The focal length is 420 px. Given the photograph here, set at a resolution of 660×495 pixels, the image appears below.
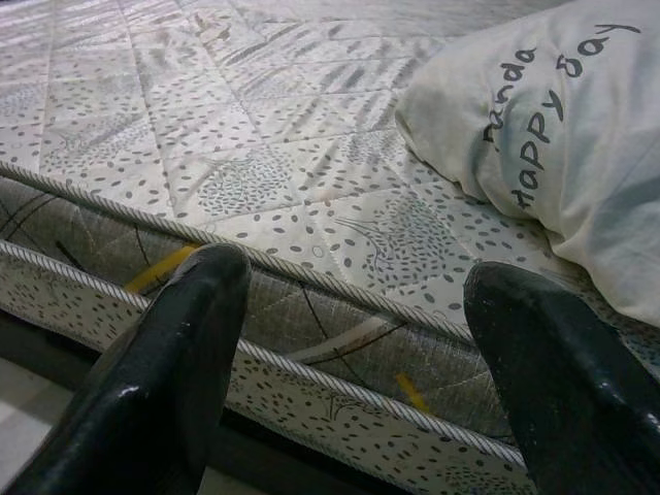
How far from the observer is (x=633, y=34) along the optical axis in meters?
0.28

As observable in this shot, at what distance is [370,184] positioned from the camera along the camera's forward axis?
375 mm

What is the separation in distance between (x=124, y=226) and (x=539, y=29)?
35.0 cm

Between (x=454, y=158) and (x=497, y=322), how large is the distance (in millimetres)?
289

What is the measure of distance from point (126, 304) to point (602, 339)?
0.36 metres

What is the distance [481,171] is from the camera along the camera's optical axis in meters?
0.33

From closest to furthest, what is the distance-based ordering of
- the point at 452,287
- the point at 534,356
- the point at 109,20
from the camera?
the point at 534,356 → the point at 452,287 → the point at 109,20

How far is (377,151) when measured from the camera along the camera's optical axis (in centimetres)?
41.8

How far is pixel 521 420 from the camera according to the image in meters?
0.08

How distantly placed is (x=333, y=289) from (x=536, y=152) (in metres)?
0.17

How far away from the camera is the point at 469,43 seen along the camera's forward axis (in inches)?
13.91

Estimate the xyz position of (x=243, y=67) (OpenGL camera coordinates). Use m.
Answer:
(-0.116, 0.234, -0.552)

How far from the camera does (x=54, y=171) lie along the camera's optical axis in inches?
14.12

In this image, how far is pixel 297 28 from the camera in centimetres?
69.1

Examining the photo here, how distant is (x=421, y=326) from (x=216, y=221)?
0.17 metres

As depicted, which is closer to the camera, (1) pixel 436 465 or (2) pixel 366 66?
(1) pixel 436 465

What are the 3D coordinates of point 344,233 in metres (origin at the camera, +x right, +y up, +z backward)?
(0.010, 0.009, -0.325)

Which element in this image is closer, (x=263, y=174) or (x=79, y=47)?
(x=263, y=174)

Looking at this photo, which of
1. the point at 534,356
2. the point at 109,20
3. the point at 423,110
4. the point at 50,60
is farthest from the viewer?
the point at 109,20

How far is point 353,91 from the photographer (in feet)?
1.71

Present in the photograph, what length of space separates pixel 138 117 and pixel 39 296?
203 mm

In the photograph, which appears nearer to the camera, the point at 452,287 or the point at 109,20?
the point at 452,287

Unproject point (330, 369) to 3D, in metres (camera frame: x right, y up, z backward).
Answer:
(-0.001, -0.088, -0.300)
